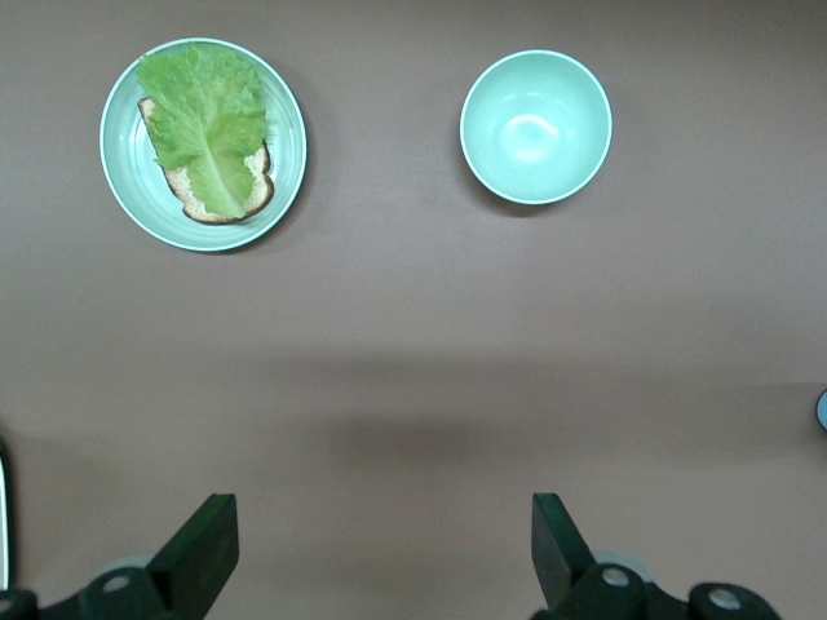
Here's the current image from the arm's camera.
Query: I want to know how far the lettuce leaf located at (208, 123) is from the camera.
Options: 95.5 cm | 406.7 cm | 46.3 cm | 197.1 cm
Result: 46.3 cm
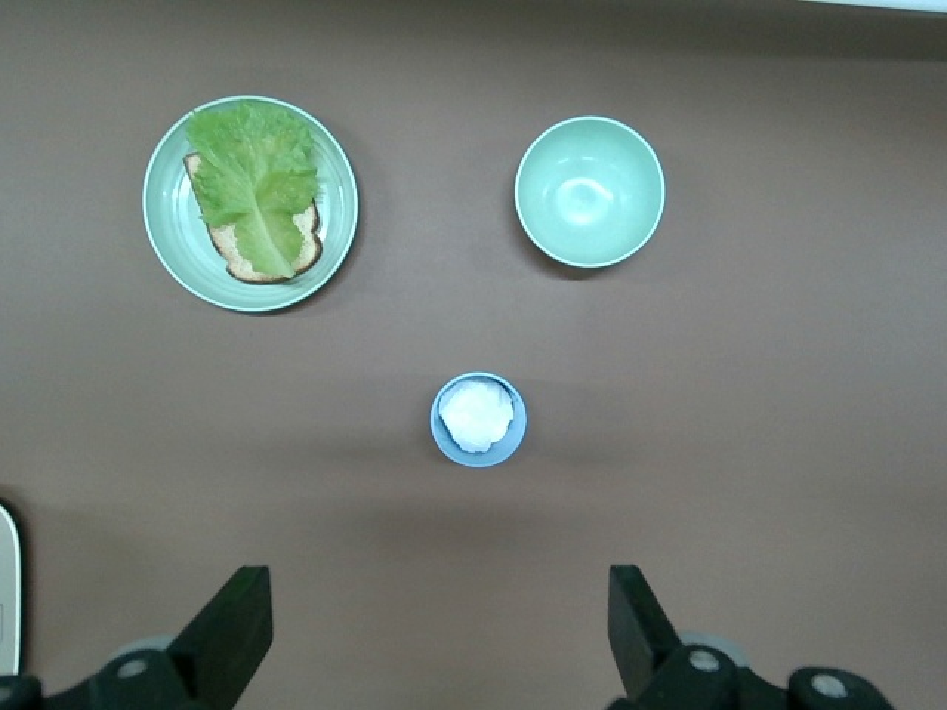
Query: I want to know how far the green bowl located at (589, 178) is from the camera.
Options: 14.1 cm | 7.1 cm | 27.8 cm | 55.0 cm
Result: 55.0 cm
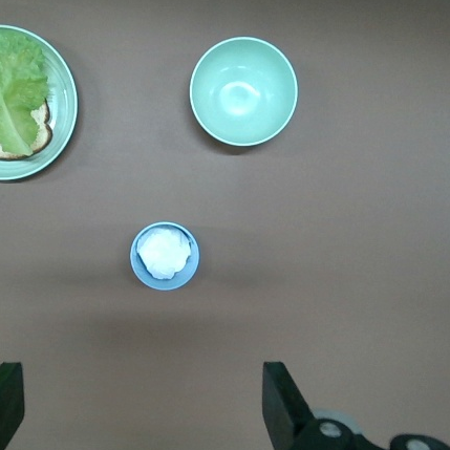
Query: I want to know how far the lettuce leaf located at (4, 81) is from the camera.
Options: 51.3 cm | 111.3 cm
Result: 51.3 cm
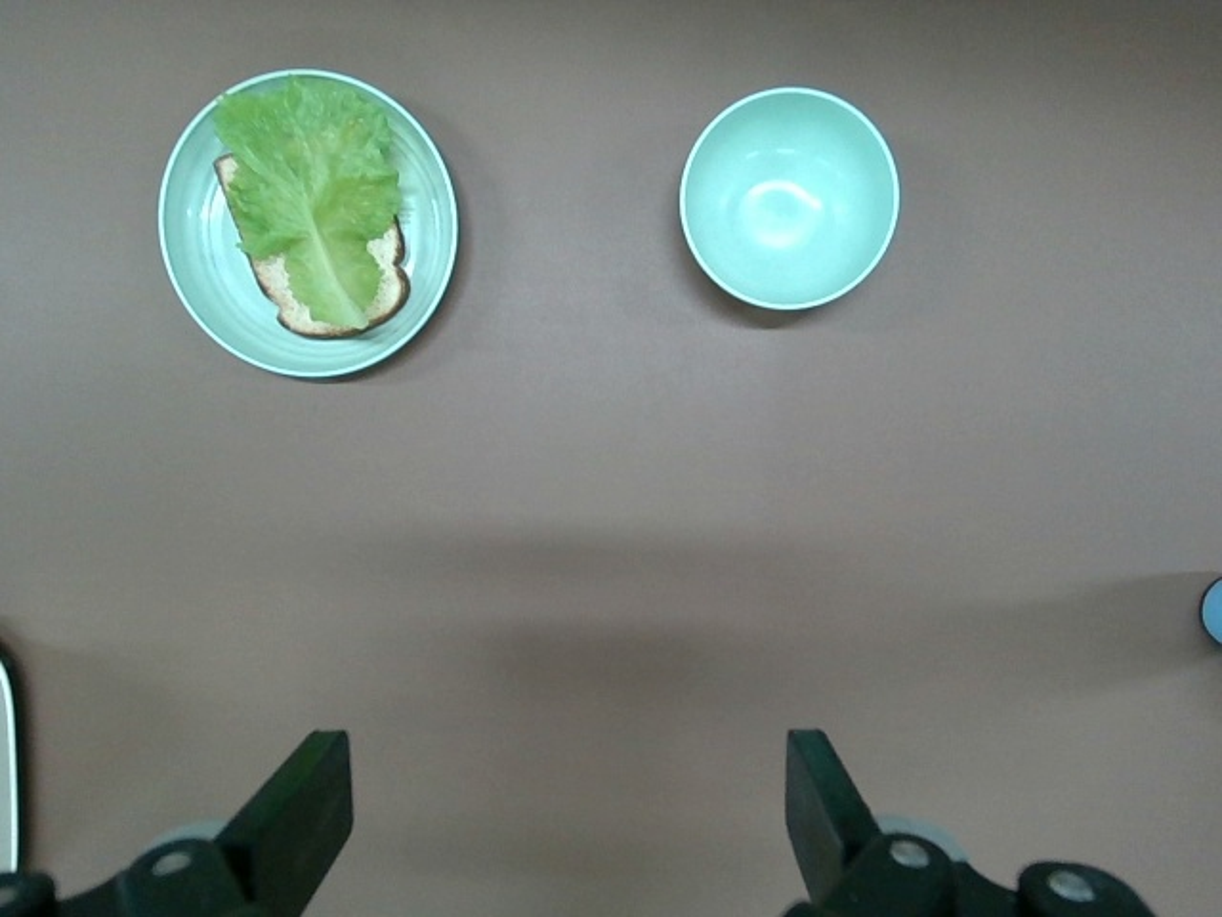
Query: I want to know how far the pale green bowl located at (791, 180) is from the camera.
Options: 194.6 cm | 24.6 cm | 49.1 cm | 97.7 cm
Result: 49.1 cm
